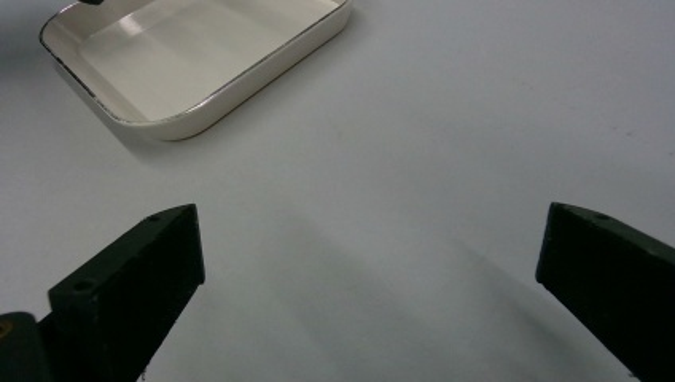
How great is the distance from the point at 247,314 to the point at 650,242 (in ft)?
0.353

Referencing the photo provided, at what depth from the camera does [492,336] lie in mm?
103

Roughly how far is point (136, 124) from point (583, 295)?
0.543 ft

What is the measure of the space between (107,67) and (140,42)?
1.03 inches

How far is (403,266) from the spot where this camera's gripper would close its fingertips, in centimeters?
2.5

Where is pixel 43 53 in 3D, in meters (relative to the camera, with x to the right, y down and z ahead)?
(-0.192, -0.090, 0.226)

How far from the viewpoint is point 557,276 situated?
8.3cm

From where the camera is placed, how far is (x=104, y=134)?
17.4 centimetres

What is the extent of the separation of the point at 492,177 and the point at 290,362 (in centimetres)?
9.9

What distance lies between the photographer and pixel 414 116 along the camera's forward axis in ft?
0.513

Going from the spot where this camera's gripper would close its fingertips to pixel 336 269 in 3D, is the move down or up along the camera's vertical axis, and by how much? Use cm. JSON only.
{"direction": "down", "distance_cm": 2.1}

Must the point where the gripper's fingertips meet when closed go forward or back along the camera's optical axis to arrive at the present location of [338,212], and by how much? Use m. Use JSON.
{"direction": "forward", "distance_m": 0.021}

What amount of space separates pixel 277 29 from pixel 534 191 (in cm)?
16.2

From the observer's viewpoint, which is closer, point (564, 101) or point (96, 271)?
point (96, 271)

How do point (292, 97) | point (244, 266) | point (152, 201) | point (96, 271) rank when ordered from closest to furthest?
point (96, 271) < point (244, 266) < point (152, 201) < point (292, 97)

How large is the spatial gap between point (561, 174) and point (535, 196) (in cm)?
1.5

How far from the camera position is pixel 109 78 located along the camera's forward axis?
198 mm

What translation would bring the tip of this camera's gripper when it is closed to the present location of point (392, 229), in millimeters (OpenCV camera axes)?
(11, 8, 14)

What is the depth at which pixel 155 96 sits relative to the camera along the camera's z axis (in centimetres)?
18.3

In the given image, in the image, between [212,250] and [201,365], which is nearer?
[201,365]

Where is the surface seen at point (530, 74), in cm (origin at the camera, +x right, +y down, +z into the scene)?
(9.2, -5.6, 16.4)

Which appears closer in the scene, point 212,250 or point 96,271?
point 96,271

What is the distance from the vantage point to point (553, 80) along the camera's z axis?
0.159 metres

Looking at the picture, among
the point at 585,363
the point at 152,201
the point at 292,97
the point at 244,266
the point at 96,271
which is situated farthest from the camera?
the point at 292,97

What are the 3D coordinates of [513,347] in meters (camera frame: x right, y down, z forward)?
(0.052, 0.046, 0.101)

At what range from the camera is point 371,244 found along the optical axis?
0.125 m

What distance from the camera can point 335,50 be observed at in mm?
191
